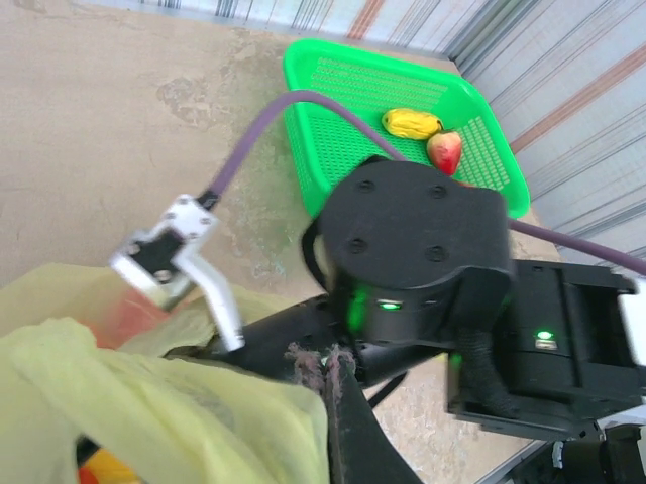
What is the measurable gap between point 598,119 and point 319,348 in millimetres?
781

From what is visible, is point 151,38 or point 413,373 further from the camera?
point 151,38

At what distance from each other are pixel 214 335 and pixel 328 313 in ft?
0.187

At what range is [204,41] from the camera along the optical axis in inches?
22.28

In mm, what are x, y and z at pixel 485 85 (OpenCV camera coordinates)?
(377, -350, 886)

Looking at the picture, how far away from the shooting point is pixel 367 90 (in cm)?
60.2

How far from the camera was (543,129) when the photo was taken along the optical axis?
0.792 metres

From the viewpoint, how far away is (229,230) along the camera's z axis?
1.495ft

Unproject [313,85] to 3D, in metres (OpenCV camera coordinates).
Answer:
(-0.008, -0.222, 0.566)

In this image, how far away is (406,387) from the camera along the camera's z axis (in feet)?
1.548

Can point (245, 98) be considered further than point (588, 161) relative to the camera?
No

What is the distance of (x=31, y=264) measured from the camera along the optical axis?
0.352 m

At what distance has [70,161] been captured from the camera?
407mm

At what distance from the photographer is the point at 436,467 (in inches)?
17.51

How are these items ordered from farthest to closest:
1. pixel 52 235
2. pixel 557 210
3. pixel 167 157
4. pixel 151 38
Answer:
1. pixel 557 210
2. pixel 151 38
3. pixel 167 157
4. pixel 52 235

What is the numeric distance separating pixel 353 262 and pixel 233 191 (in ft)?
1.213

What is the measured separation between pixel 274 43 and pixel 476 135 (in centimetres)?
36.7

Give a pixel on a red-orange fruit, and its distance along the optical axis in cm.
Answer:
(136, 318), 31.2 cm
